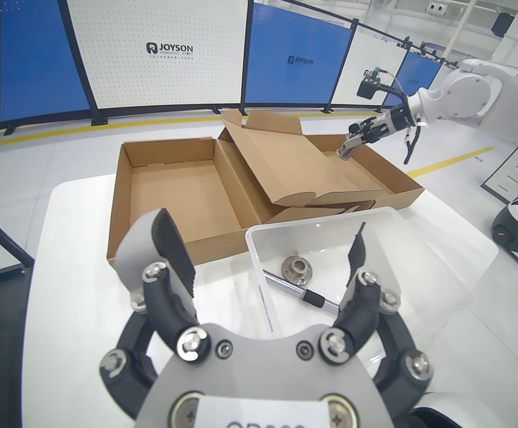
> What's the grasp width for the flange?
5.6 centimeters
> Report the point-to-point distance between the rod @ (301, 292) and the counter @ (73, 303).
36.3 centimeters
